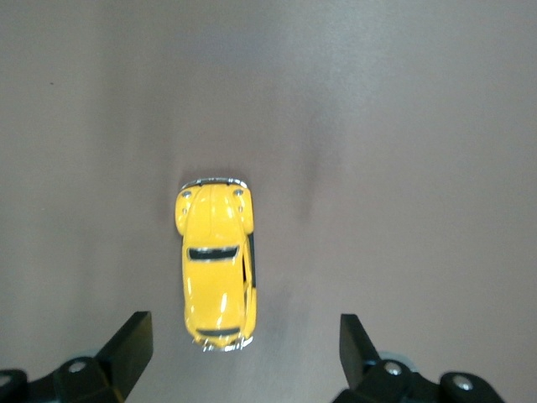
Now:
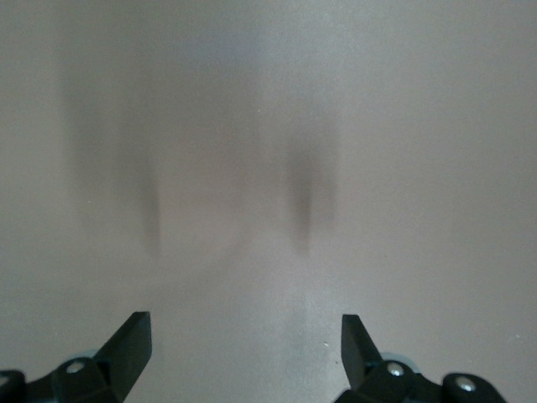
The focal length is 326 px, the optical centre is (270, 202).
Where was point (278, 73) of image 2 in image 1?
[258, 389]
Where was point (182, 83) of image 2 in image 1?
[178, 388]
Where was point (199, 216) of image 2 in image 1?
out of view
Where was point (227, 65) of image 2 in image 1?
[217, 379]
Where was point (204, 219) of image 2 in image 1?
out of view
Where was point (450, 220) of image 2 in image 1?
out of view
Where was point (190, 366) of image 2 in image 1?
out of view
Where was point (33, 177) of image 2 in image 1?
out of view
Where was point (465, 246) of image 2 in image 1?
out of view
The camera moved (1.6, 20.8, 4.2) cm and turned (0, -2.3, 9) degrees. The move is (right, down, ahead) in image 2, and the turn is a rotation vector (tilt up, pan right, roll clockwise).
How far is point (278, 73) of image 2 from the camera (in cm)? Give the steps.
Match in image 1: (258, 389)
Lens distortion: small
Without the rotation = (258, 389) rotated by (0, 2.3, -9) degrees = (300, 388)
Shift in y = 388 − 73 = 315 px
Pixels from centre = 388 − 202 = 186 px
Depth = (focal length × move down − pixels from centre × move ahead) / shift = (326 × 20.8 − 186 × 4.2) / 315 = (6780.8 − 781.2) / 315 = 5999.6 / 315 = 19.0 cm
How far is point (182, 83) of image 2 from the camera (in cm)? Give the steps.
Match in image 1: (178, 388)
Lens distortion: small
Without the rotation = (178, 388) rotated by (0, 2.3, -9) degrees = (222, 397)
Shift in y = 397 − 83 = 314 px
Pixels from centre = 397 − 202 = 195 px
Depth = (focal length × move down − pixels from centre × move ahead) / shift = (326 × 20.8 − 195 × 4.2) / 314 = (6780.8 − 819) / 314 = 5961.8 / 314 = 19.0 cm
